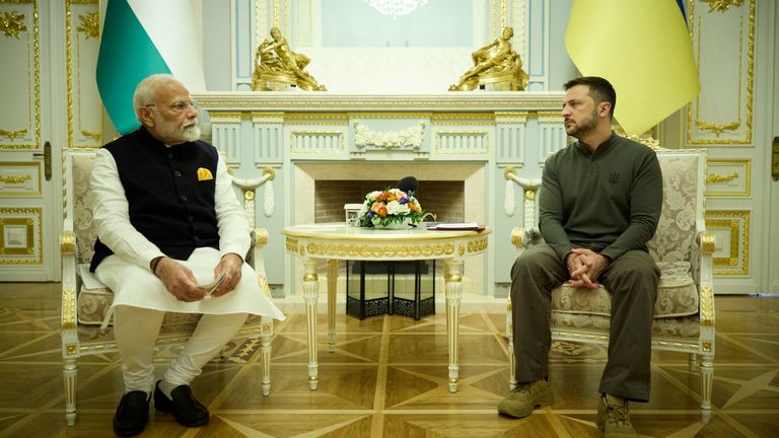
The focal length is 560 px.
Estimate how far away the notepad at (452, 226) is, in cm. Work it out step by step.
Edges: (427, 226), (484, 227)
Actual size ≈ 26.3 cm
Apparent size = √((484 - 427)² + (227 - 226)²) = 57 px
Distance from the camera = focal length × actual size / apparent size = 560 × 26.3 / 57 = 258.4 cm
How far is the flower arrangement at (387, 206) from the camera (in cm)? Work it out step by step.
Edges: (360, 215), (424, 215)
Actual size ≈ 30.9 cm
Apparent size = 424 - 360 = 64 px
Distance from the camera = focal length × actual size / apparent size = 560 × 30.9 / 64 = 270.4 cm
